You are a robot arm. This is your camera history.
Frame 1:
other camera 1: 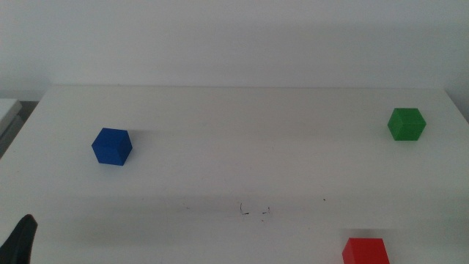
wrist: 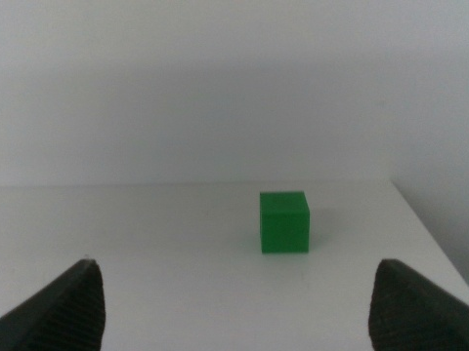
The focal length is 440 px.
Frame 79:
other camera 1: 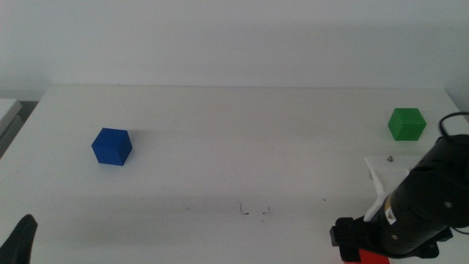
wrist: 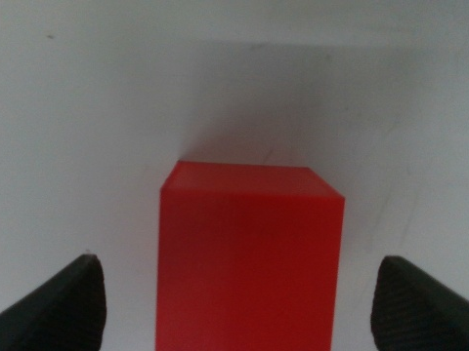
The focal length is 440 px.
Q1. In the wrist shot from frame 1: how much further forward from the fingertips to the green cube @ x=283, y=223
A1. 12.4 inches

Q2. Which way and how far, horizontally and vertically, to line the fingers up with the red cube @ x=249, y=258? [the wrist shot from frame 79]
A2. 0.1 inches to the right and 0.3 inches up

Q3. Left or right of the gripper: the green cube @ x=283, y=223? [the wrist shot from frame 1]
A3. right

